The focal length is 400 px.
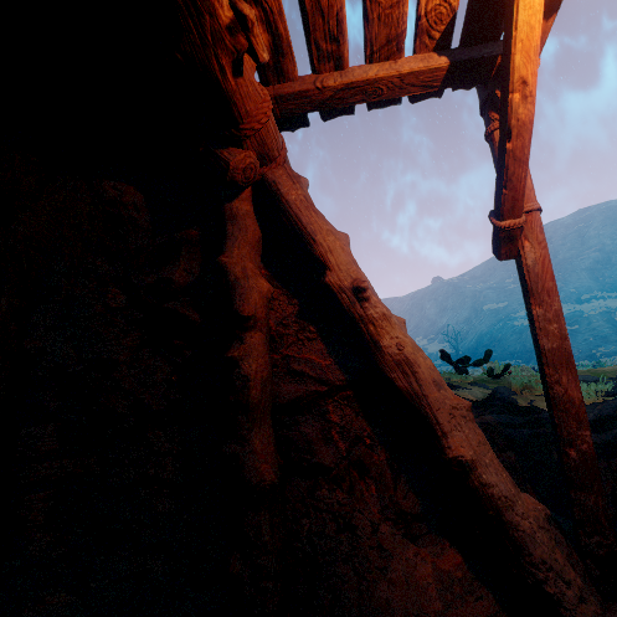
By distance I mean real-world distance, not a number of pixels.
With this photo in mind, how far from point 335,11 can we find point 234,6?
33.7 inches

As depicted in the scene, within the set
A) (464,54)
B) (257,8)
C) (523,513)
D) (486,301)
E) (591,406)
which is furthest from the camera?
(486,301)

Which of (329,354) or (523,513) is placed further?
(329,354)

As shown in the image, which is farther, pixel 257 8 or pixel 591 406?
pixel 591 406

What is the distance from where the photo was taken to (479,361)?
6430 mm

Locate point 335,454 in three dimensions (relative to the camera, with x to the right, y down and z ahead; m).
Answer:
(0.23, 1.20, 3.21)

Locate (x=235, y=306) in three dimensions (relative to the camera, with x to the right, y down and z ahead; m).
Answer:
(-0.60, -0.01, 3.40)

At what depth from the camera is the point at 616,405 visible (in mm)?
4853

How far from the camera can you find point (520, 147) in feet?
9.82

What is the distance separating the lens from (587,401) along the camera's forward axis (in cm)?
498

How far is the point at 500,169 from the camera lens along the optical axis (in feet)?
10.4

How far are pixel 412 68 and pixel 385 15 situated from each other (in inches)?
18.6

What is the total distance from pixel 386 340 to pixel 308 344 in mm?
726

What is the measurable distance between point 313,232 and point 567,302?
67.6 m

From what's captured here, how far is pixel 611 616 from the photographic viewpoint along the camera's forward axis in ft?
8.57

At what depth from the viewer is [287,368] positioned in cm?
346

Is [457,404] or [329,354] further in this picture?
[329,354]

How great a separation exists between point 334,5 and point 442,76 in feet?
3.60

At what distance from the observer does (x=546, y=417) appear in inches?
183

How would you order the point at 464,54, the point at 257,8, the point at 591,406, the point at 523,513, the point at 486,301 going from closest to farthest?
the point at 523,513 < the point at 257,8 < the point at 464,54 < the point at 591,406 < the point at 486,301

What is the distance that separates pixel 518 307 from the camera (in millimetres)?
63333

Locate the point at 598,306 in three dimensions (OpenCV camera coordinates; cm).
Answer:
(3980, -23, 5106)

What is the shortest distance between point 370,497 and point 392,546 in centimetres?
37
